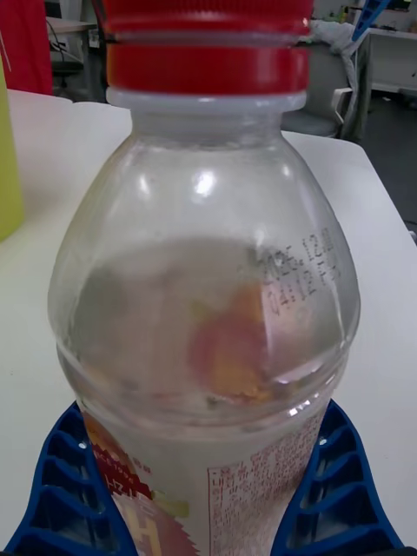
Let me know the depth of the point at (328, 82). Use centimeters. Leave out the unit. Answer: 204.6
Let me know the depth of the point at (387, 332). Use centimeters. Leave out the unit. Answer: 28.3
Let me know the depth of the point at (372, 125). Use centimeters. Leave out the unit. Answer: 367.3
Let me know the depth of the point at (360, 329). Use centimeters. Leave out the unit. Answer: 28.2
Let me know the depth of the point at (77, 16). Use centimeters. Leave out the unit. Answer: 293.2
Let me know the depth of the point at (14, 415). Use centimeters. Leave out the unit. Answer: 19.9
